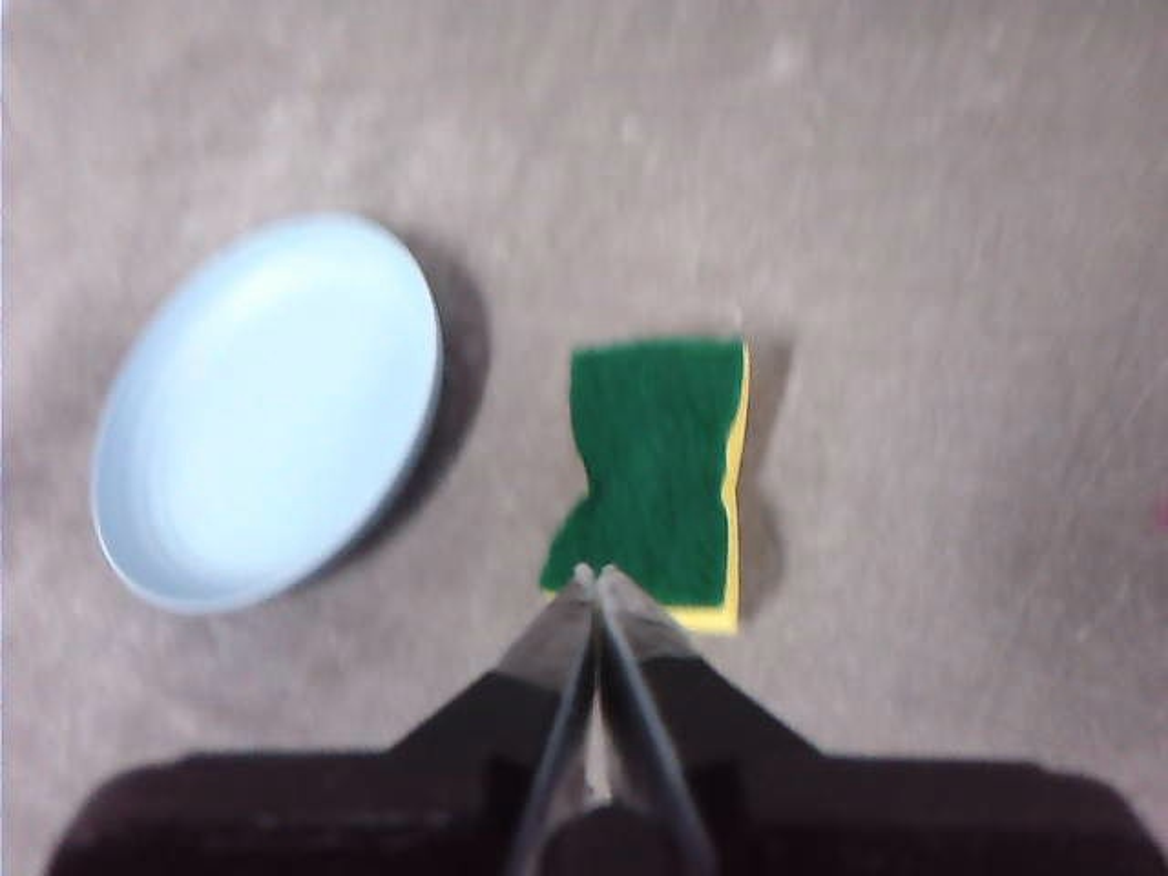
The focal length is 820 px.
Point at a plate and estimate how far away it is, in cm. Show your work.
Location: (265, 420)
Opposite edges: (128, 585), (404, 247)
Size in the image = √((404 − 128)² + (585 − 247)²) = 436 px
Actual size ≈ 20.6 cm
Depth = focal length × actual size / size in the image = 820 × 20.6 / 436 = 38.7 cm
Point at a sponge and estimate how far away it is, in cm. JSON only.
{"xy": [659, 406], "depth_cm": 28.9}
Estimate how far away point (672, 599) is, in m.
0.26
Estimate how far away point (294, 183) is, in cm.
48.0
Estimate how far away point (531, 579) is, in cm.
32.6
